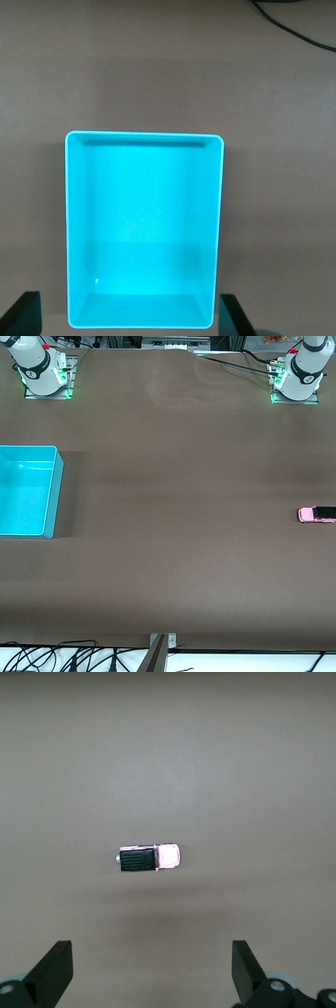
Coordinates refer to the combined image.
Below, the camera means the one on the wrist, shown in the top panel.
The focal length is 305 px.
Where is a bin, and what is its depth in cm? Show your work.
Position in the image: (69, 235)
Opposite edges: (66, 229), (219, 231)
Size in pixels = √((219 - 66)² + (231 - 229)²) = 153 px
Real size ≈ 24.1 cm
Depth = focal length · real size / size in pixels = 305 · 24.1 / 153 = 48.0 cm
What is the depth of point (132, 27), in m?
0.532
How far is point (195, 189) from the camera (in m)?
0.564
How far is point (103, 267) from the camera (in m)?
0.576
